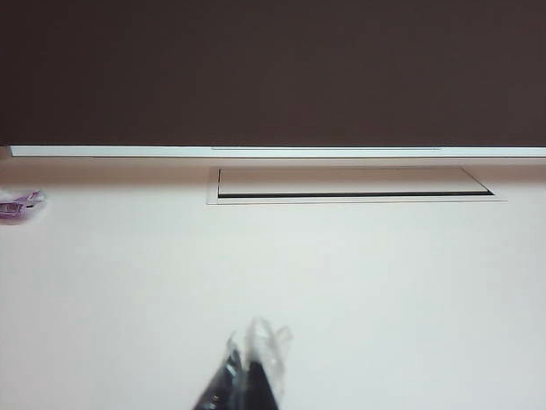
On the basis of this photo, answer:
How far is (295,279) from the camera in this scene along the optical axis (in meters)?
0.375

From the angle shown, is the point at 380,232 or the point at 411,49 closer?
the point at 380,232

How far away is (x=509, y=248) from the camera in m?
0.433

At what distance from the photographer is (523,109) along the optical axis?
2.001 feet

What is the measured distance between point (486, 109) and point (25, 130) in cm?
67.5

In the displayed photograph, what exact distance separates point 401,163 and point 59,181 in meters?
0.498

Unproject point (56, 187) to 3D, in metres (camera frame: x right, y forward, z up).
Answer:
(-0.277, 0.524, 0.022)

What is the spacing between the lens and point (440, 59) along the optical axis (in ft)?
1.843

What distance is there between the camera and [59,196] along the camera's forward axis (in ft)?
1.657

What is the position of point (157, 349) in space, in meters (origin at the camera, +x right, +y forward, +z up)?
(-0.085, 0.300, -0.106)

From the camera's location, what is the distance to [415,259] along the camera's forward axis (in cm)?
40.9

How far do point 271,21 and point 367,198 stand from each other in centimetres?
26.1

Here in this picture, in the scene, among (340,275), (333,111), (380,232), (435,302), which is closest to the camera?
(435,302)

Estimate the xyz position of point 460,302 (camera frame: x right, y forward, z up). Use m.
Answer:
(0.166, 0.354, -0.086)

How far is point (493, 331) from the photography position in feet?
1.064

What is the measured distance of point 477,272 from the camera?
39.4 centimetres

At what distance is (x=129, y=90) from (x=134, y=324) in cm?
35.6

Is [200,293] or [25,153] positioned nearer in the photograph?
[200,293]

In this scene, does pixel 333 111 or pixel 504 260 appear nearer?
pixel 504 260

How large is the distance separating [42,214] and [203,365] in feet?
0.971

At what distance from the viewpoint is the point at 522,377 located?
11.23 inches

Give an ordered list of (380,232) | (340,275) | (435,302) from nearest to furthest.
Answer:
1. (435,302)
2. (340,275)
3. (380,232)

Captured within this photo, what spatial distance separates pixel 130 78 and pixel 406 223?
1.334 feet
